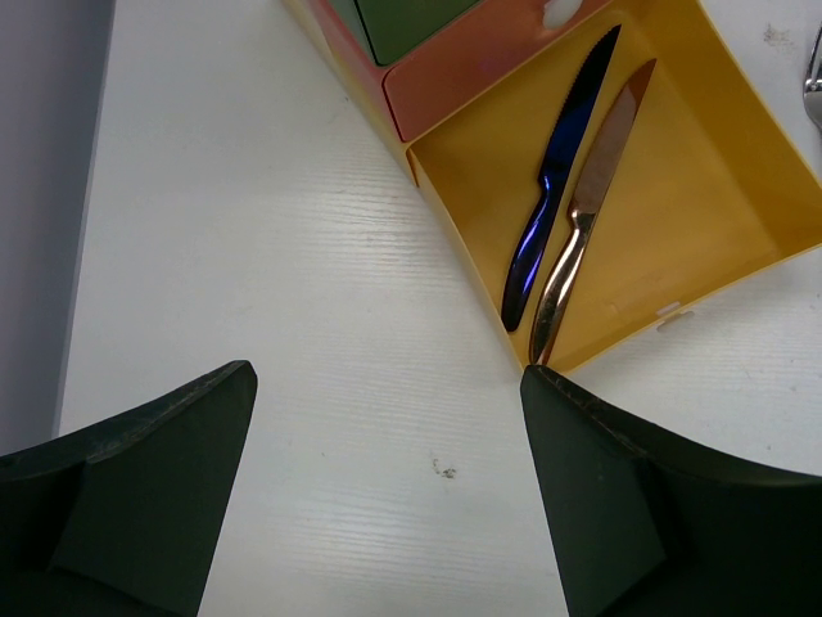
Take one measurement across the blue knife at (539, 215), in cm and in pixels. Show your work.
Real size ~ 19.8 cm
Endpoints: (503, 324), (597, 46)
Size in pixels = sqrt((597 - 503)**2 + (324 - 46)**2) = 293 px
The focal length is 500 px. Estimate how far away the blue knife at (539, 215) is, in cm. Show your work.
Depth = focal length * real size / size in pixels = 500 * 19.8 / 293 = 33.8 cm
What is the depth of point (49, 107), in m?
0.387
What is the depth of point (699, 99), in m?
0.313
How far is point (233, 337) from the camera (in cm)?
35.6
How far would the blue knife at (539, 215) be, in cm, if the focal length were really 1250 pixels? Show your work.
Depth = focal length * real size / size in pixels = 1250 * 19.8 / 293 = 84.5 cm
